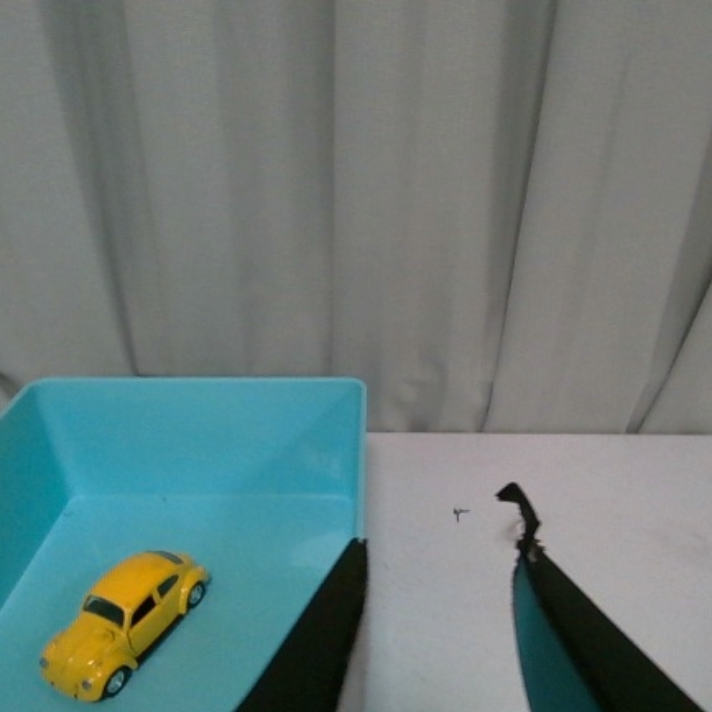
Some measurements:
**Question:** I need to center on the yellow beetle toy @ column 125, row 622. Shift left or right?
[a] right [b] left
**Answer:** [b] left

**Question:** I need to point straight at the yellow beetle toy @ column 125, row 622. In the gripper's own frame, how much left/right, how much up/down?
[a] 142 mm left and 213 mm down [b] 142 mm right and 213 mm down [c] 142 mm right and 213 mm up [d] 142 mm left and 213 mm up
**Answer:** [a] 142 mm left and 213 mm down

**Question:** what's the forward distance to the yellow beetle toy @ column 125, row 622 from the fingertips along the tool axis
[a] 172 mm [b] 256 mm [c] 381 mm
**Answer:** [a] 172 mm

